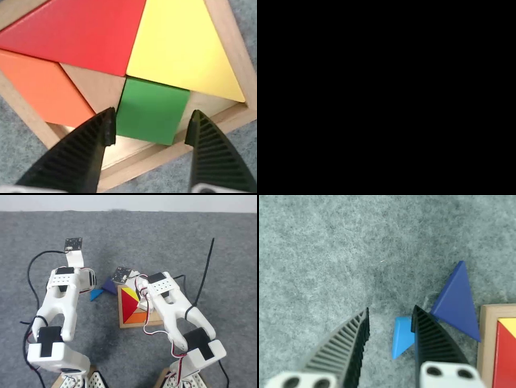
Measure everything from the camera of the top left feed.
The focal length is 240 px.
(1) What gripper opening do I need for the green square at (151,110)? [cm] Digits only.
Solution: 3.7
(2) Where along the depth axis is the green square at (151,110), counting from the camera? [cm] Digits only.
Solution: 13.7
